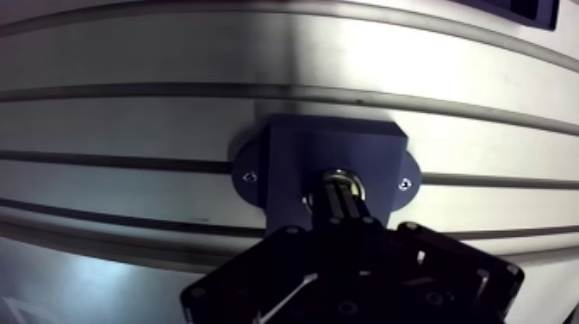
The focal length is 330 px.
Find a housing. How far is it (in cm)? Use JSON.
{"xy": [293, 151], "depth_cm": 17.3}
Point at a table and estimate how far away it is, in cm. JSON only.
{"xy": [129, 121], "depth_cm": 19.3}
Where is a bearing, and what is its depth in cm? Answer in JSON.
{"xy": [342, 178], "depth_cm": 17.5}
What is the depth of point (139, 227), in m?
0.232
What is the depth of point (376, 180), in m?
0.180
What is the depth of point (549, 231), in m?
0.231
